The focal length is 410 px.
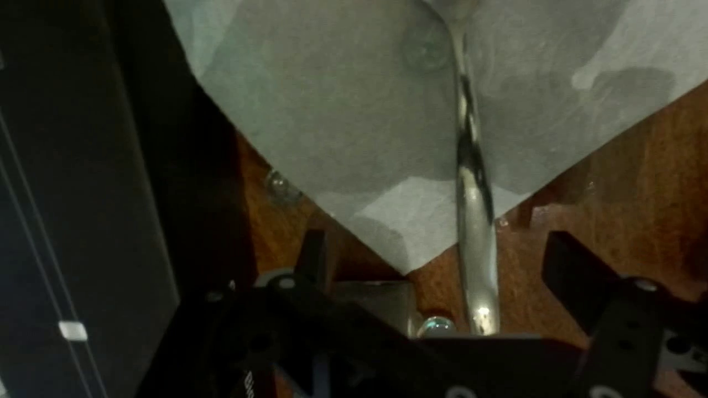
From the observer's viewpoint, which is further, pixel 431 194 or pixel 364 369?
pixel 431 194

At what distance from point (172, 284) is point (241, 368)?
0.040 metres

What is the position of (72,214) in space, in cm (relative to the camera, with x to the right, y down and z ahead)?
(-8.8, 0.4, 12.6)

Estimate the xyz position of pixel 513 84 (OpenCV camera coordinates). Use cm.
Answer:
(5.9, -4.4, 15.4)

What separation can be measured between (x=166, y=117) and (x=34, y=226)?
5.5 centimetres

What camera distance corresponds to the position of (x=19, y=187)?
0.409 ft

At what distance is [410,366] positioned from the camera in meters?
0.076

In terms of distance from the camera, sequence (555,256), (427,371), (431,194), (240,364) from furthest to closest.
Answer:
(431,194), (555,256), (240,364), (427,371)

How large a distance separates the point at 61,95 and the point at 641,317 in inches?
6.25

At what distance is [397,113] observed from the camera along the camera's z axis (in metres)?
0.163

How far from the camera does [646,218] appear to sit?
0.559 ft

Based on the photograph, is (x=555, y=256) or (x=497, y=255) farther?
(x=497, y=255)

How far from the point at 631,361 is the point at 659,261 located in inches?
4.91

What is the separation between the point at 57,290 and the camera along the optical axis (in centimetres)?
13.8

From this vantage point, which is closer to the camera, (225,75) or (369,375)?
(369,375)

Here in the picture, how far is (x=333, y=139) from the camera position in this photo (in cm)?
17.0

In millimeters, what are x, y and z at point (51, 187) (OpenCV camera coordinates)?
(-93, -4, 123)

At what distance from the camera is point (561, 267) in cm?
14.8

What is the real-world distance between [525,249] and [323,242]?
0.095 m

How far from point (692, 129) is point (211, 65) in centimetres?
18.7

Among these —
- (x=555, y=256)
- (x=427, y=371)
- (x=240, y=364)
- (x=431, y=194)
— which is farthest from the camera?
(x=431, y=194)

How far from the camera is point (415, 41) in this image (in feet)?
0.495

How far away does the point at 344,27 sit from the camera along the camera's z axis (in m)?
0.152
